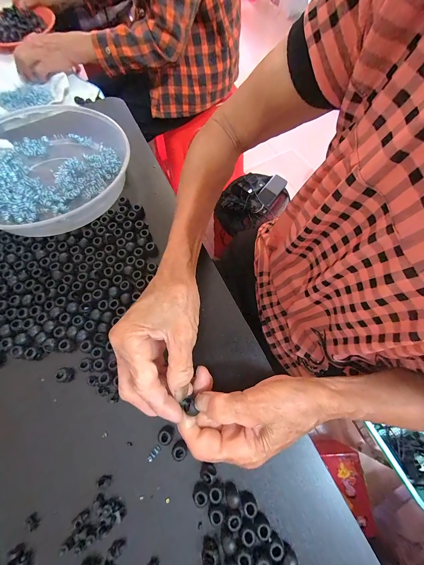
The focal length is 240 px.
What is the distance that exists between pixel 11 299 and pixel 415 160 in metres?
0.413

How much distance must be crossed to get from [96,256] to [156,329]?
6.72 inches

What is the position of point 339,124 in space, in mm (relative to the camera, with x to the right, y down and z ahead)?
(124, -154, 231)

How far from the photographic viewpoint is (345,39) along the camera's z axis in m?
0.182

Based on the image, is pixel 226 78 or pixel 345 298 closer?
pixel 345 298

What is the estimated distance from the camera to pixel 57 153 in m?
0.377

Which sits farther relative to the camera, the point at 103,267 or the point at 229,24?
the point at 229,24

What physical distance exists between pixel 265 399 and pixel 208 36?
34.95 inches

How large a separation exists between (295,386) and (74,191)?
36.5cm

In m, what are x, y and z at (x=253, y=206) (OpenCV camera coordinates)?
(0.132, -0.240, 0.746)

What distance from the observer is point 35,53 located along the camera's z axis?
1.787 feet

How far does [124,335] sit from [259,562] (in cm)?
22.6

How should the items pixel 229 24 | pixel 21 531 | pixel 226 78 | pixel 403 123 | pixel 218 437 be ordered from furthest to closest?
pixel 226 78
pixel 229 24
pixel 21 531
pixel 218 437
pixel 403 123

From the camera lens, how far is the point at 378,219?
0.196 meters

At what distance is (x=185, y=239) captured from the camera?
0.747 ft

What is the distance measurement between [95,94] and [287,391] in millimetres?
766

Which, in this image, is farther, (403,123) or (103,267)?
(103,267)

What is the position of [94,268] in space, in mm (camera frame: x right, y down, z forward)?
(-148, -18, 298)

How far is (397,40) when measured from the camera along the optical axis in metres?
0.161

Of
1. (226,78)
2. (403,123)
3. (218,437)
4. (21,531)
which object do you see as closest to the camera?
(403,123)

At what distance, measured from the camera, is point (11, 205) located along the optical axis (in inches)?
12.64

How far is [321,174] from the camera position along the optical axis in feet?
0.780

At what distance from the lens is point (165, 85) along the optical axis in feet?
2.286
